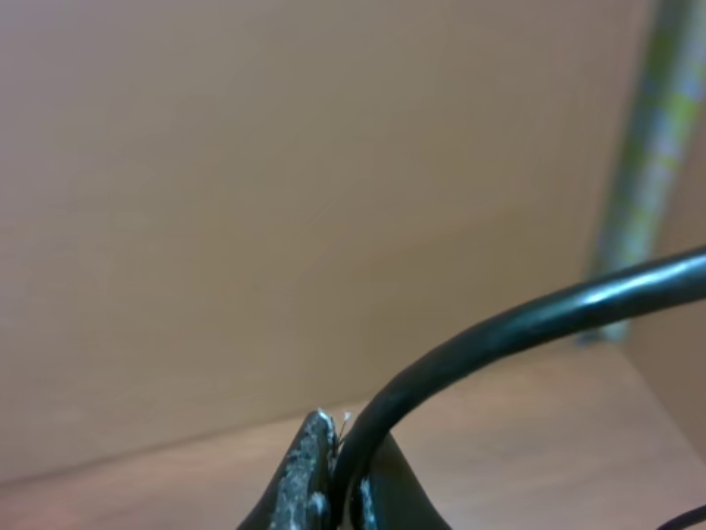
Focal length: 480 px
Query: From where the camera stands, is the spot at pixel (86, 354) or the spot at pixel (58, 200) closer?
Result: the spot at pixel (58, 200)
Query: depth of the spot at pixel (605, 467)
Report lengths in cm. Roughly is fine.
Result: 56 cm
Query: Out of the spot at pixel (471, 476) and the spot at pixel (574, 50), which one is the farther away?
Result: the spot at pixel (471, 476)
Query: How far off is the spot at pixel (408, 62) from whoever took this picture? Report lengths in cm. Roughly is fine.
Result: 39 cm
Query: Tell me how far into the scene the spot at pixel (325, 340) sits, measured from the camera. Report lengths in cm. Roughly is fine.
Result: 58 cm
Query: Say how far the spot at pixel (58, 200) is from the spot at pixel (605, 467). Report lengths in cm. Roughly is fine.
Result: 65 cm
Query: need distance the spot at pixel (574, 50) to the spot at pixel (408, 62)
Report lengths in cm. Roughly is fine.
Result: 15 cm
